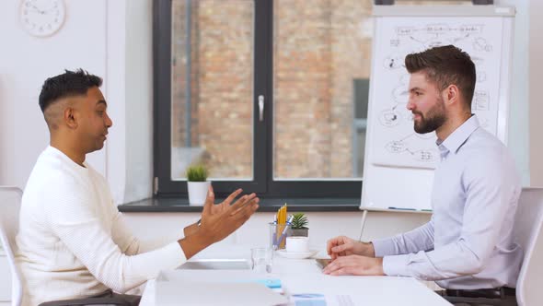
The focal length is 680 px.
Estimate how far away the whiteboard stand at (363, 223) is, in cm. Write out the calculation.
Opposite edges: (365, 209), (359, 240)
Actual size ~ 16.8 cm
Size in pixels = sqrt((365 - 359)**2 + (240 - 209)**2) = 32 px
Depth = focal length * actual size / size in pixels = 680 * 16.8 / 32 = 357.0 cm
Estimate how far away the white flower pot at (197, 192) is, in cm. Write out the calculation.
Opposite edges: (199, 181), (199, 206)
Actual size ~ 14.1 cm
Size in pixels = 206 - 181 = 25 px
Depth = focal length * actual size / size in pixels = 680 * 14.1 / 25 = 383.5 cm
